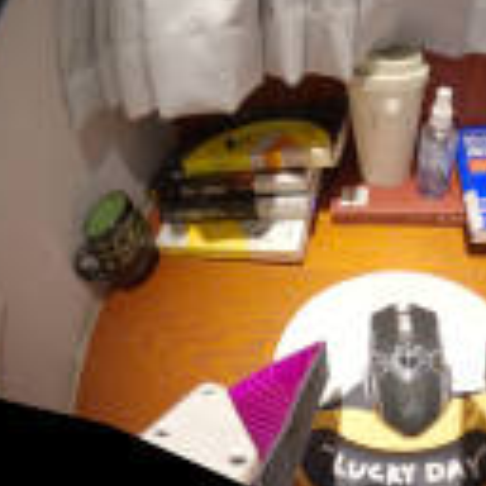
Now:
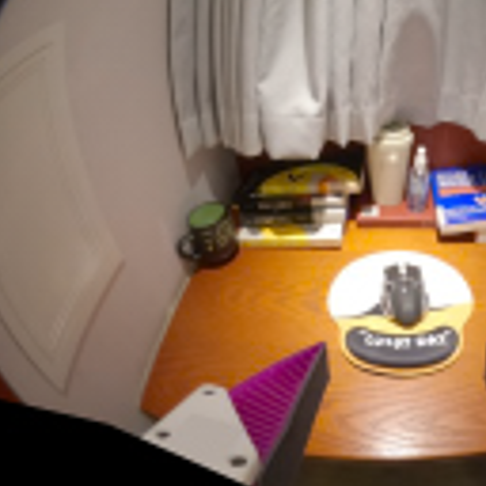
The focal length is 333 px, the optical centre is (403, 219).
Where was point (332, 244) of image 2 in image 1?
[287, 258]
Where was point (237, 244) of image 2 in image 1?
[156, 253]
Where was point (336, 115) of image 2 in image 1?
[275, 26]
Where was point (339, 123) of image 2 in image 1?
[282, 40]
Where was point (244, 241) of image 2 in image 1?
[165, 247]
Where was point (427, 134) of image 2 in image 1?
[450, 70]
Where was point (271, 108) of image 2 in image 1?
[156, 27]
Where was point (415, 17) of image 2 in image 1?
out of view
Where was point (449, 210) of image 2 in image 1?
out of view
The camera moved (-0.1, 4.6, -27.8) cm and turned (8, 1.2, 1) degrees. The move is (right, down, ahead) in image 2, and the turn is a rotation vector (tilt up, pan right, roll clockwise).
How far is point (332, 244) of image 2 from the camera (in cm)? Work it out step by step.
In image 1: (287, 258)
Lens distortion: too large to triangulate
Estimated depth ≈ 61.8 cm
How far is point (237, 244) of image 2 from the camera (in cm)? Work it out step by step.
In image 1: (156, 253)
Lens distortion: too large to triangulate
Estimated depth ≈ 59.4 cm
